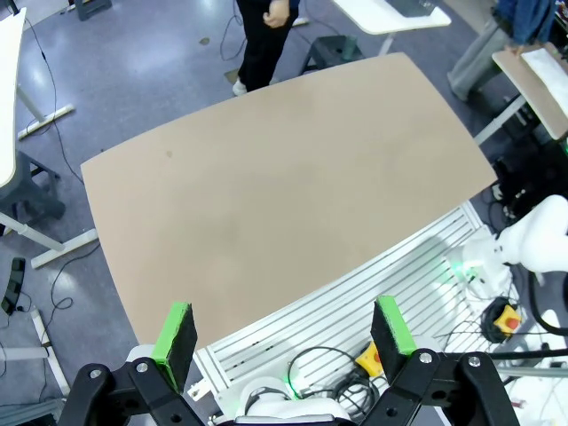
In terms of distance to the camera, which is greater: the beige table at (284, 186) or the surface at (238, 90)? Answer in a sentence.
The surface at (238, 90) is further.
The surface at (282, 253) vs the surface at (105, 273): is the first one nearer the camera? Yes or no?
Yes.
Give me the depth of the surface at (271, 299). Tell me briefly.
Close to 742 millimetres.
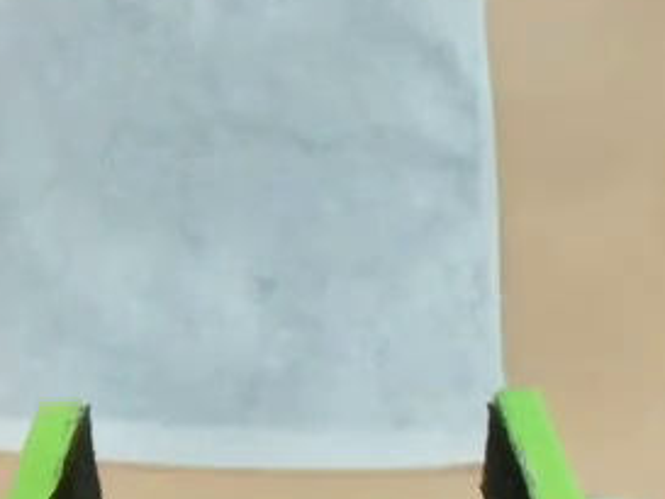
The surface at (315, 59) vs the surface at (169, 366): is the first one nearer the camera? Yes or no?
No.
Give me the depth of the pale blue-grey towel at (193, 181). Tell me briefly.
Close to 476 millimetres.
